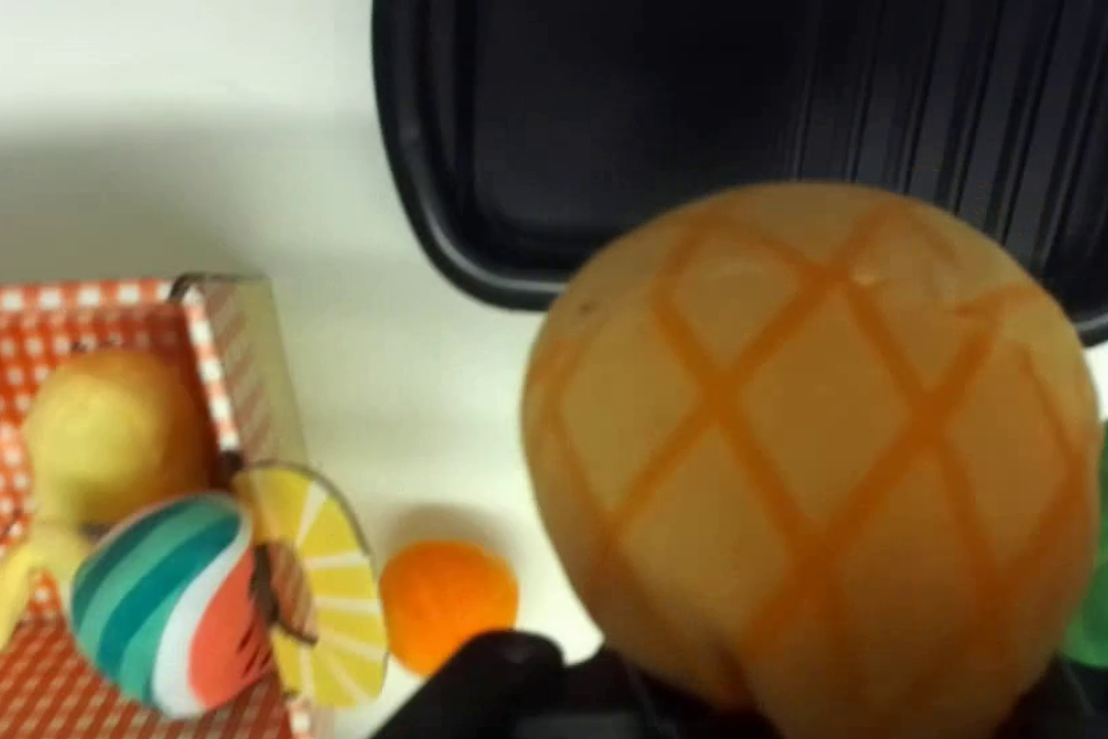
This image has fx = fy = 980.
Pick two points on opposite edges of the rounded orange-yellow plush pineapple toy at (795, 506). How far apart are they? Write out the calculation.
Real size ≈ 6.1 cm
Edge pixels: (664, 679), (996, 245)
Size in the image = √((996 - 664)² + (679 - 245)²) = 546 px
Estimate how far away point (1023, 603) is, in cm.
10.1
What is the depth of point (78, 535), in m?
0.315
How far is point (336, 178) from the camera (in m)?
0.333
